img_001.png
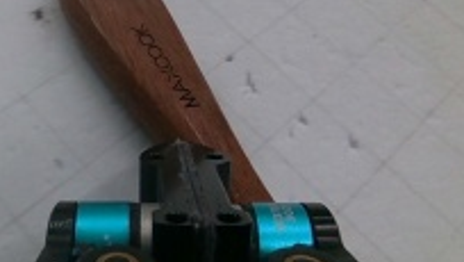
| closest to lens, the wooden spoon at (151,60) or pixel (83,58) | the wooden spoon at (151,60) |
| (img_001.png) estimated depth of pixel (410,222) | 13 cm |
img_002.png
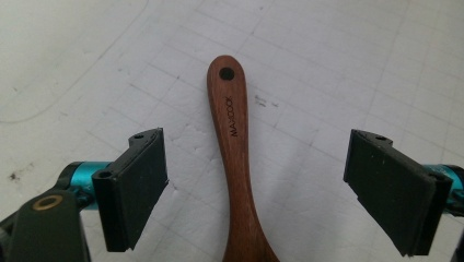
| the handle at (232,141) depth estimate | 13 cm |
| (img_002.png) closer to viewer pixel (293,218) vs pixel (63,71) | pixel (293,218) |
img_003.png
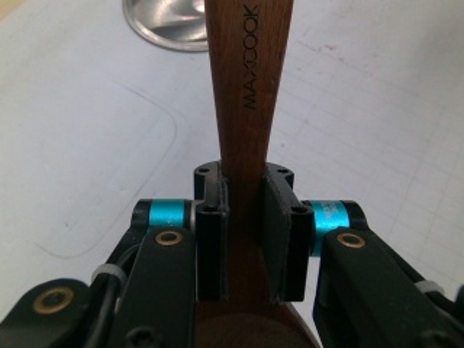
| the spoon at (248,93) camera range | 8 cm |
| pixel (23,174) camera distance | 24 cm |
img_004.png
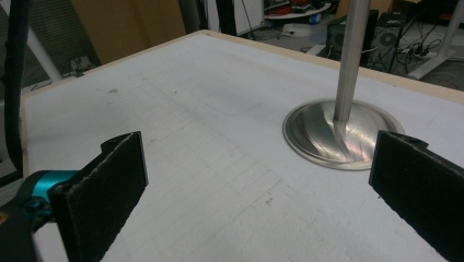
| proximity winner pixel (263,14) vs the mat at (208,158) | the mat at (208,158) |
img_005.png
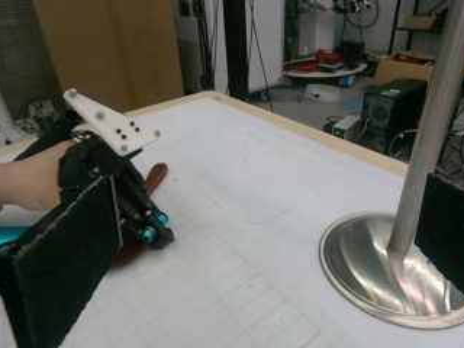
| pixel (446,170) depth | 155 cm |
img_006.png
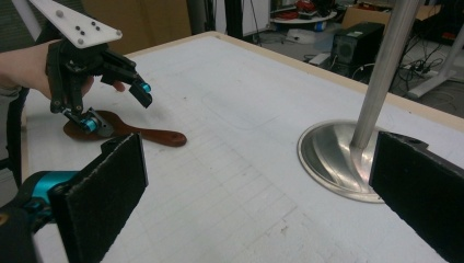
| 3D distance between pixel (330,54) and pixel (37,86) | 171 cm |
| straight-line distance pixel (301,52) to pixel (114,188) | 241 cm |
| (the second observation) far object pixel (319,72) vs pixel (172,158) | pixel (319,72) |
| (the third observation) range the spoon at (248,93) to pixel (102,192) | 19 cm |
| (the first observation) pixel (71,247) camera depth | 8 cm |
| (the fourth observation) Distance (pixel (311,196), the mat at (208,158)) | 13 cm |
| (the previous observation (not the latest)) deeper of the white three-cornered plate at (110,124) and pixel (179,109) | pixel (179,109) |
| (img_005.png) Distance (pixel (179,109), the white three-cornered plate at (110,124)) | 47 cm |
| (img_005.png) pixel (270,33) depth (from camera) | 253 cm |
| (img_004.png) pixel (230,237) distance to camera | 22 cm |
